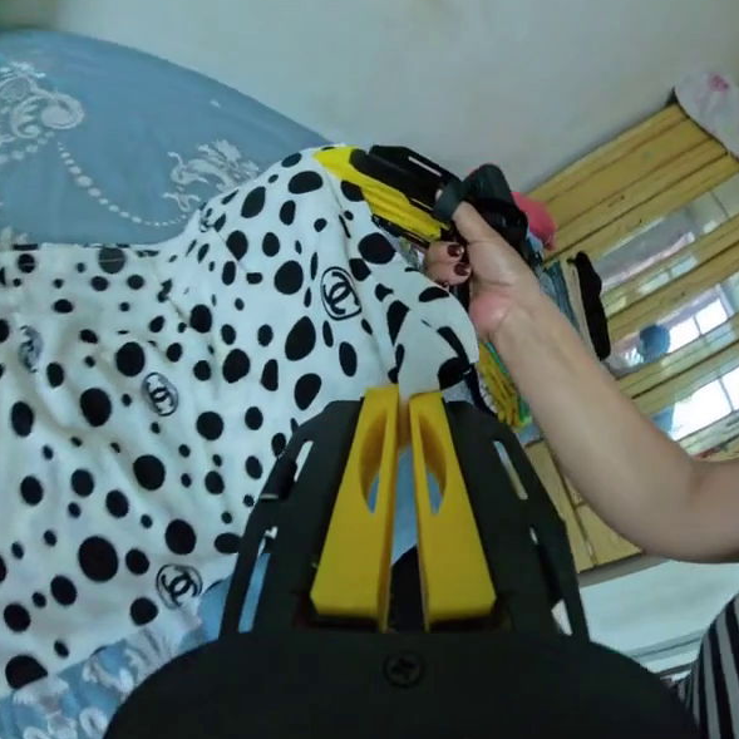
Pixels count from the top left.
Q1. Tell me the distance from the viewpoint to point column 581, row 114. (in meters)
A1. Point column 581, row 114 sits about 1.243 m away.

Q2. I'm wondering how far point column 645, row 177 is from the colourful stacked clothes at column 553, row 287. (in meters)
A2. Straight line: 1.025 m.

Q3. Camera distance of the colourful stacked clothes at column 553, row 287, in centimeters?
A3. That's 115.3 cm.

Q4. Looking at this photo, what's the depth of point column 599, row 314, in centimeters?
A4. It's 107.6 cm away.

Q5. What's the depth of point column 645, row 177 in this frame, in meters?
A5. It's 1.308 m away.

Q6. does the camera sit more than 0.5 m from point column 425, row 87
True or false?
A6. true

